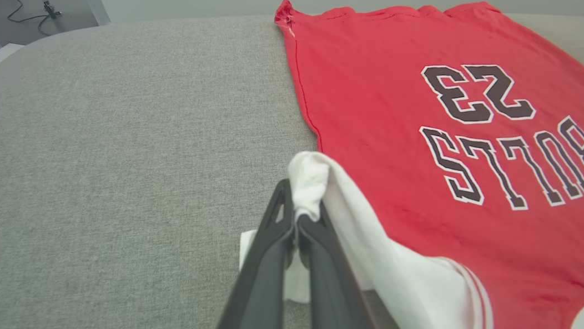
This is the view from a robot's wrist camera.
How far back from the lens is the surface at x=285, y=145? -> about 205 millimetres
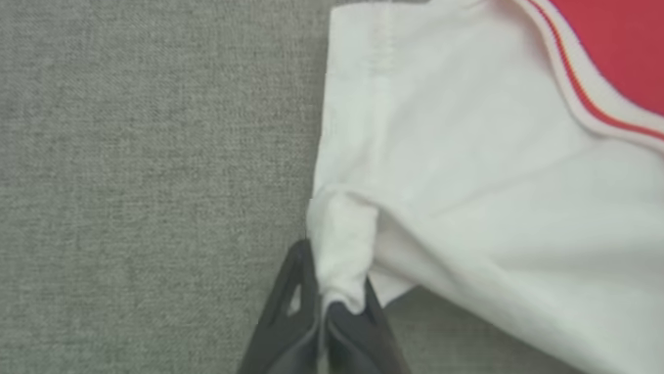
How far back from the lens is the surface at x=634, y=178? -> about 135 millimetres
